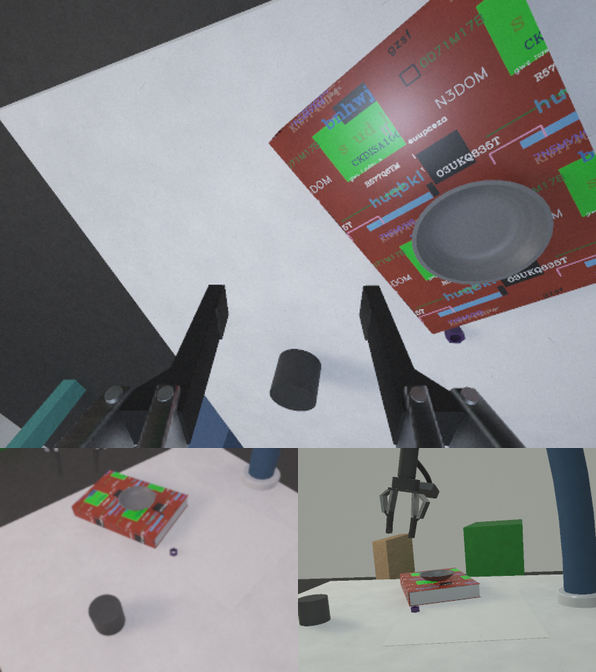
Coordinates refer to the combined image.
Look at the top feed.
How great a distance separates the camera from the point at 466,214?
8.25 inches

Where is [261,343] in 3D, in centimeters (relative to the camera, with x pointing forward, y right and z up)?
(39.2, -4.7, -15.2)

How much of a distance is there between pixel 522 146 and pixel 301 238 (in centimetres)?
17.8

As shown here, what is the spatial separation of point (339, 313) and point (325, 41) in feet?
0.837

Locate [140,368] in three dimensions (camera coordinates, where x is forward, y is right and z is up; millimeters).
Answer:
(2234, -1140, -1039)

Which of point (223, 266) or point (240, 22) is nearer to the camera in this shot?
point (240, 22)

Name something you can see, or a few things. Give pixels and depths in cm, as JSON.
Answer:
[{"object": "book", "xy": [445, 136], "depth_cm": 18.9}, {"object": "nut", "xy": [454, 335], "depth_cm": 31.8}, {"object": "cylinder", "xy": [295, 380], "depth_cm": 35.0}, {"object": "bowl", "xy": [482, 233], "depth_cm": 21.4}]

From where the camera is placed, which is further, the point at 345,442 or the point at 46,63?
the point at 46,63

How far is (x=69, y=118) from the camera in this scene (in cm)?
27.0

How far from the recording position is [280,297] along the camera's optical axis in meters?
0.340

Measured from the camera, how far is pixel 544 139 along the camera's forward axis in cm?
18.0

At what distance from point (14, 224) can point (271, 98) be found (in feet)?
6.750

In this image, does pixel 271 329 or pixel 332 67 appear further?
pixel 271 329

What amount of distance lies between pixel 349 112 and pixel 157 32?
108.3 centimetres

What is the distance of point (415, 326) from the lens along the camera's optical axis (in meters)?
0.324

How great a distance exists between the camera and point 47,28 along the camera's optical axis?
1.054 m

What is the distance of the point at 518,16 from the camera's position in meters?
0.153

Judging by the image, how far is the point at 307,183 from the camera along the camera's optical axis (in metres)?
0.225
